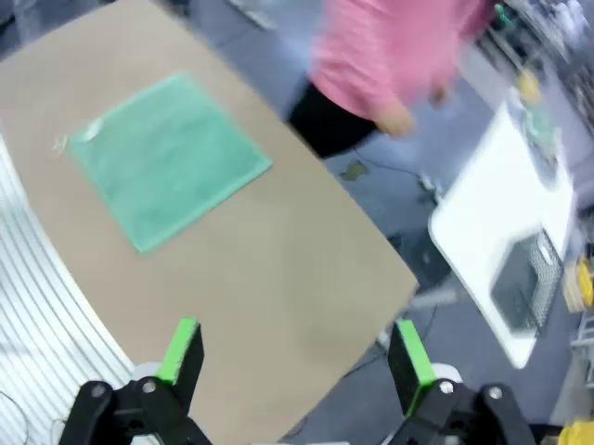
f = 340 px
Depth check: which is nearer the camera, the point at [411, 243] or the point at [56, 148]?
point at [56, 148]
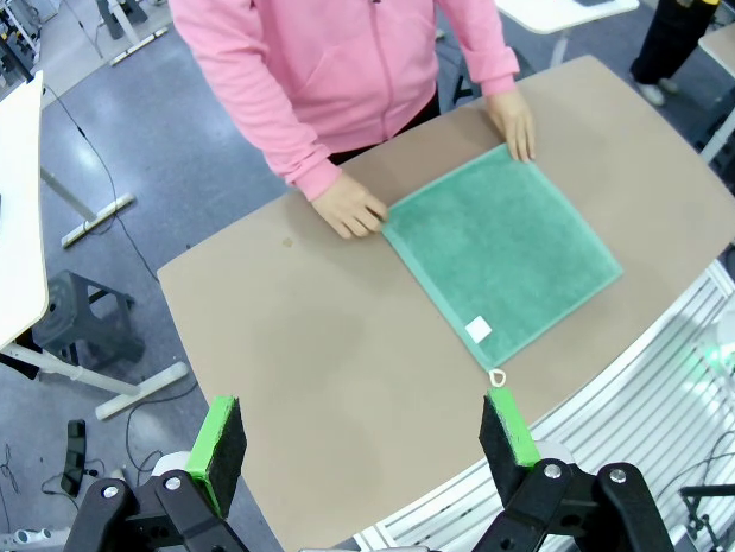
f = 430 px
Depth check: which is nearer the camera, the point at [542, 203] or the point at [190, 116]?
point at [542, 203]
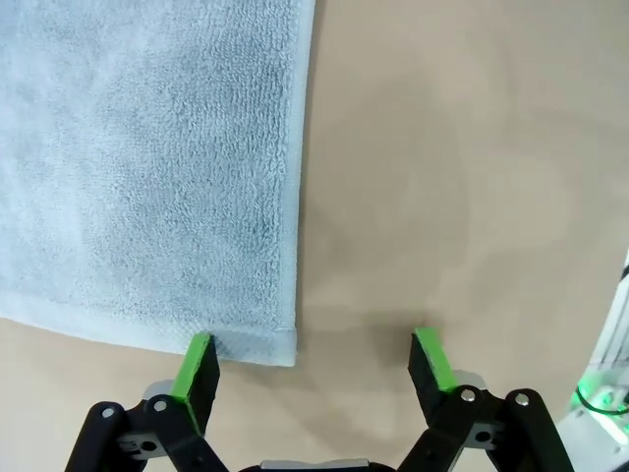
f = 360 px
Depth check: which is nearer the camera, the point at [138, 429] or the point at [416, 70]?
point at [138, 429]
